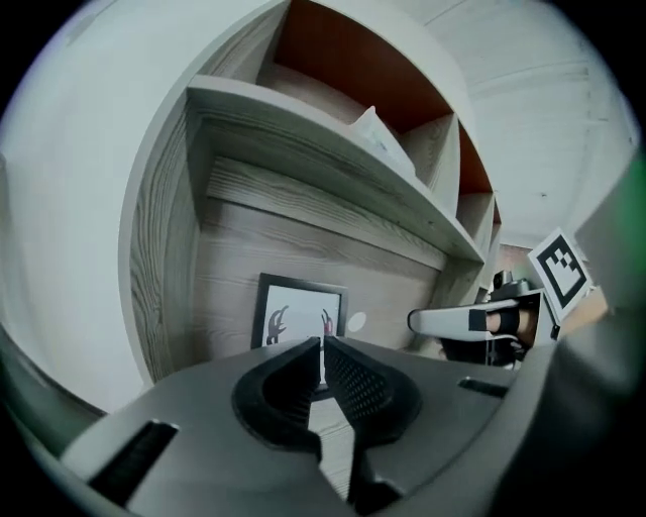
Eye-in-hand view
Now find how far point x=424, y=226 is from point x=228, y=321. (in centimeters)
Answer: 36.3 centimeters.
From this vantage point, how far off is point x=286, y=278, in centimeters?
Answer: 22.1 centimeters.
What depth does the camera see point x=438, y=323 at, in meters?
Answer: 0.112 meters.
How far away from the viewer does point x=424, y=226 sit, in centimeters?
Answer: 23.5 centimeters.
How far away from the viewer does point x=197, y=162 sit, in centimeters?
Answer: 10.9 centimeters.
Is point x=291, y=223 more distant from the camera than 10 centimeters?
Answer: Yes.
